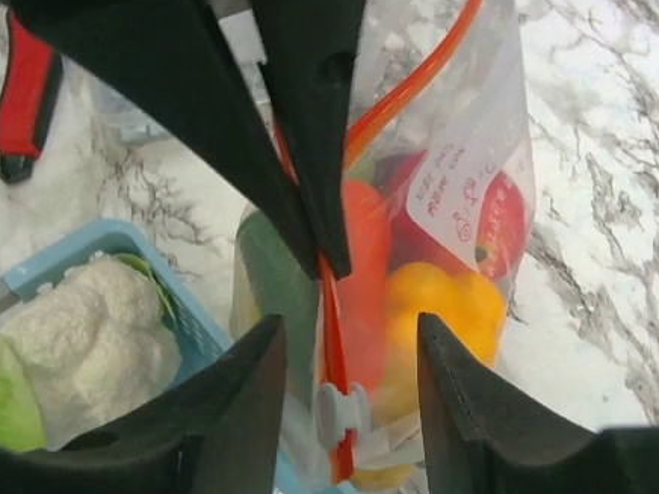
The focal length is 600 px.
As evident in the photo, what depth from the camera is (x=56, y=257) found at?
1.007 feet

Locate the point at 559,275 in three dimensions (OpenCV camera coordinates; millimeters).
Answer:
(169, 21, 423)

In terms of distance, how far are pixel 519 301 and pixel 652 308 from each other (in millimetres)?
105

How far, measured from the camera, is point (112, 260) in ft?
1.001

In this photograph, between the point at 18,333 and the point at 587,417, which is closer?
the point at 18,333

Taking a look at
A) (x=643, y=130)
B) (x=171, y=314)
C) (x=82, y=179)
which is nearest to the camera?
(x=171, y=314)

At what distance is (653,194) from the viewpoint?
1.512 feet

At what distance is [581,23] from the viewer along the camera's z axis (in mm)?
532

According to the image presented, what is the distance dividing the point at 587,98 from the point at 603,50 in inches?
2.52

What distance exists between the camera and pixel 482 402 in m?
0.087

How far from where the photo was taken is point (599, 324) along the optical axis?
1.345ft

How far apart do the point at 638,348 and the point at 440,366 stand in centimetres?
36.5

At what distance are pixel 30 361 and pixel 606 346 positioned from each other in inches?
13.89

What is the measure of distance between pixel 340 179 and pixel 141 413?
0.077 metres

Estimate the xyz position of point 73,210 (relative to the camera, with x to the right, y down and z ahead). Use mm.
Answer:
(-170, -24, 409)

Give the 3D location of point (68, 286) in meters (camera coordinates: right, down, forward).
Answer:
(-0.119, 0.018, 0.282)

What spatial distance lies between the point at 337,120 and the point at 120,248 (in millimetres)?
223

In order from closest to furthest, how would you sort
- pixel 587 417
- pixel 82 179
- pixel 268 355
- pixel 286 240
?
1. pixel 268 355
2. pixel 286 240
3. pixel 587 417
4. pixel 82 179

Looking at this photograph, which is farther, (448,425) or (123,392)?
(123,392)

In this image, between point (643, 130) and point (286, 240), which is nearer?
point (286, 240)

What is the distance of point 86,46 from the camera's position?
0.292 feet

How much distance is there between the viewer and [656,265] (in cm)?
43.5

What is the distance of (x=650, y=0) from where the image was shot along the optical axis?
0.556 m
